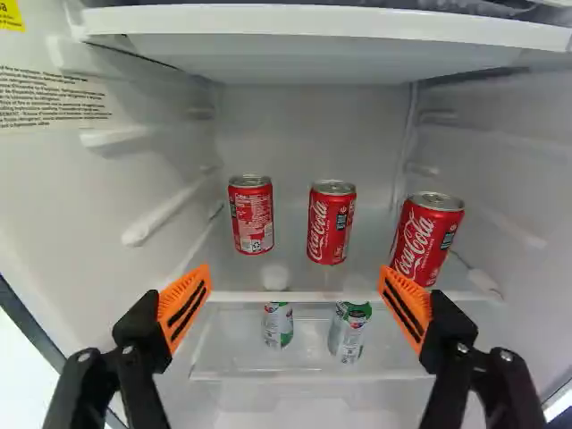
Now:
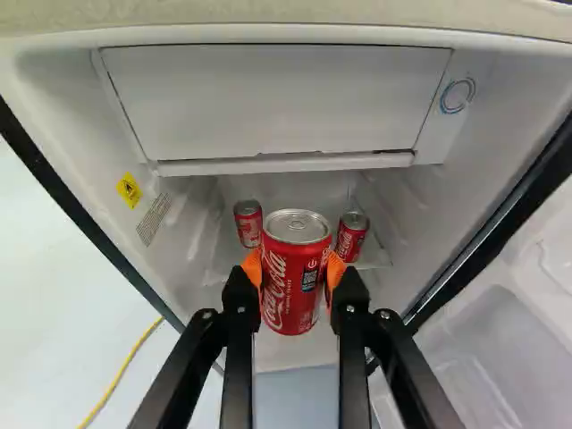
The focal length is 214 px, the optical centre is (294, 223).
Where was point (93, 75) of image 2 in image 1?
out of view
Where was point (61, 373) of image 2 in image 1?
out of view
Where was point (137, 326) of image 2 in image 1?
hidden
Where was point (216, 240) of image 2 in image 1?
[200, 244]
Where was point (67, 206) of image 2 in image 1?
out of view
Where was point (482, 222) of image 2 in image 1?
out of view
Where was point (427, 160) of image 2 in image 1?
out of view
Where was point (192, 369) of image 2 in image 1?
on the gripper
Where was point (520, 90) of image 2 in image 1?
out of view
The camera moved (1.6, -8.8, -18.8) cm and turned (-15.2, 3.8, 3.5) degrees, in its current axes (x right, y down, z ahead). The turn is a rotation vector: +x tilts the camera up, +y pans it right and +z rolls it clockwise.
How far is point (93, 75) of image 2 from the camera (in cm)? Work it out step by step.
Same point in image 1: out of view, so can't triangulate
Estimated depth ≈ 18.2 cm
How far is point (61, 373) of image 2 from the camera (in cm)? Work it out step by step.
Same point in image 1: out of view, so can't triangulate
Estimated depth ≈ 60.4 cm
